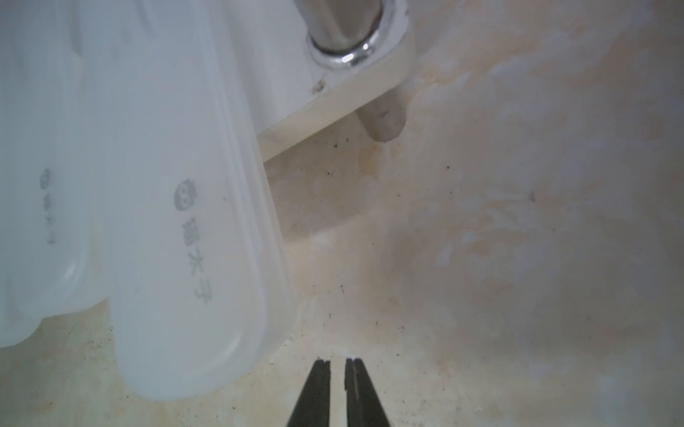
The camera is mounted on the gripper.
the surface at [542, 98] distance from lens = 113 millimeters.
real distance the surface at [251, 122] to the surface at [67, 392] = 358 millimeters.
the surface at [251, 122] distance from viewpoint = 88 millimeters.
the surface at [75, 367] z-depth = 247 millimeters.
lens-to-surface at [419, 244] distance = 129 millimeters.
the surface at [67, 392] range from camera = 250 millimeters.
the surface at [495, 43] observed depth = 122 millimeters.
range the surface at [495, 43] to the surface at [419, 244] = 103 millimeters.
